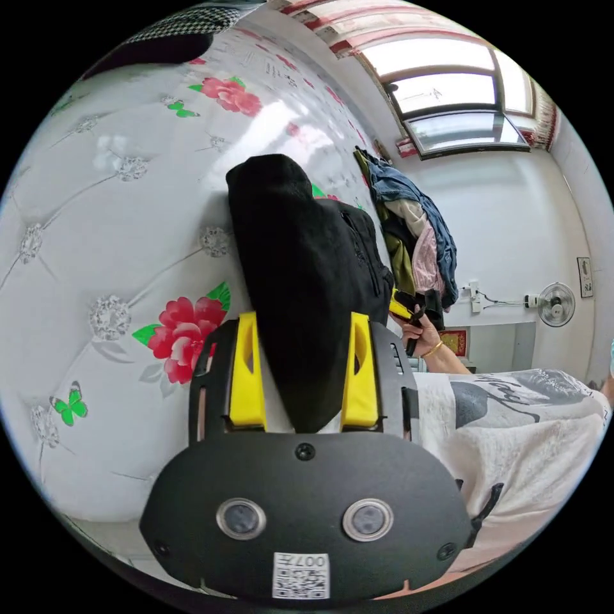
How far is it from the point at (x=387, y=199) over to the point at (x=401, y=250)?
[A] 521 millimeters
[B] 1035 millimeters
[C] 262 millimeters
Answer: [C] 262 millimeters
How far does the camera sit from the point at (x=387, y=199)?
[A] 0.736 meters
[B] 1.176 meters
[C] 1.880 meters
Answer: [A] 0.736 meters
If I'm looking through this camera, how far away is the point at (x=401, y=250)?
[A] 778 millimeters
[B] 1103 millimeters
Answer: [A] 778 millimeters
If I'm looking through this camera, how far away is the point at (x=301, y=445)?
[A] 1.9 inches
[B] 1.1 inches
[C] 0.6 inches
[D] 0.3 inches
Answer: [A] 1.9 inches
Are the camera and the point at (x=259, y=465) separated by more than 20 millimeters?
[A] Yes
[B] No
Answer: [A] Yes
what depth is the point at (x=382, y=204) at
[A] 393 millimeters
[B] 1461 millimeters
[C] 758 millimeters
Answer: [C] 758 millimeters
